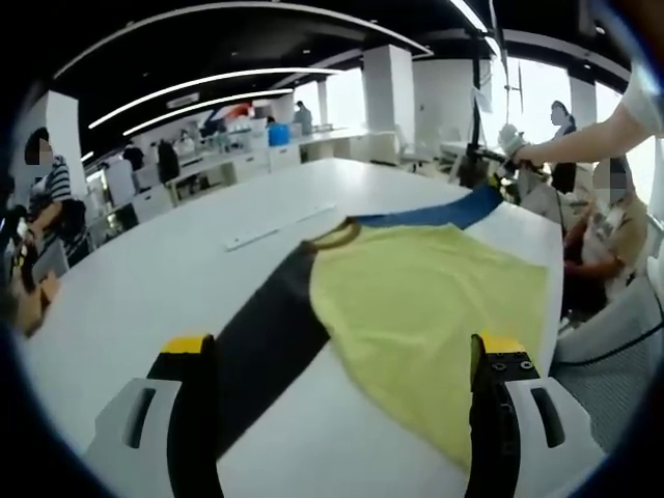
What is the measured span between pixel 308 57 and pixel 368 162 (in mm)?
3375

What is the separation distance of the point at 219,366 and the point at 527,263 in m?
0.54

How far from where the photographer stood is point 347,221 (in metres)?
0.50

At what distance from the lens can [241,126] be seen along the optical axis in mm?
4931

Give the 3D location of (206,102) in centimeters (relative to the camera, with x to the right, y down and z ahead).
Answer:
(-363.0, -385.7, 417.0)

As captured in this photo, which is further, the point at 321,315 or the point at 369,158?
the point at 369,158

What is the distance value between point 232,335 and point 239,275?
13.5cm

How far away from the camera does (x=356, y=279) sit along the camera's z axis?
13.12 inches

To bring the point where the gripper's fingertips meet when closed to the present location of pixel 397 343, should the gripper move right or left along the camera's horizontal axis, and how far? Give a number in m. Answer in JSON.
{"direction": "right", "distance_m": 0.069}

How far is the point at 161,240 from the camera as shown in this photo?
1.679ft

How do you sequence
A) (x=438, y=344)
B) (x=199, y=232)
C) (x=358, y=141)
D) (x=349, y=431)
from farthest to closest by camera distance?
(x=358, y=141), (x=199, y=232), (x=438, y=344), (x=349, y=431)

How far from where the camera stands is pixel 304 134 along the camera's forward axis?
3.52 meters

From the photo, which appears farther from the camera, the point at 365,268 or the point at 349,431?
the point at 365,268

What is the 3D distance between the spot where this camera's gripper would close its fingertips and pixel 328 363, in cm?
13.1

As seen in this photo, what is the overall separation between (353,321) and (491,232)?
1.256 feet

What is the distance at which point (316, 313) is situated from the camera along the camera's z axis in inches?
11.08

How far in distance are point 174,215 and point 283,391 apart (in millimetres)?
812

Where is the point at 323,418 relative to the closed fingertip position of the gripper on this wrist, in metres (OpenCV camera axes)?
(-0.016, 0.122, 0.044)

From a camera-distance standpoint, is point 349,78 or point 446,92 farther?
point 349,78

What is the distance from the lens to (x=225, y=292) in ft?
1.07

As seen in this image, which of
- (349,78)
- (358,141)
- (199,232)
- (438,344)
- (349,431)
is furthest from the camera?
(349,78)

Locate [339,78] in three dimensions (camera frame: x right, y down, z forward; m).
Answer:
(-0.044, -4.268, 4.457)

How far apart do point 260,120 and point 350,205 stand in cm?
213.7

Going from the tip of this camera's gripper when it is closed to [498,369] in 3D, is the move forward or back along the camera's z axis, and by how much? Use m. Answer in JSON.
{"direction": "back", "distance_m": 0.062}

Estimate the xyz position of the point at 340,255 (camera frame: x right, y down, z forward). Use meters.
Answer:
(-0.001, 0.018, 0.386)

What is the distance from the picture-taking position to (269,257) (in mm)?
405

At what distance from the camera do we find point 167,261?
1.343ft
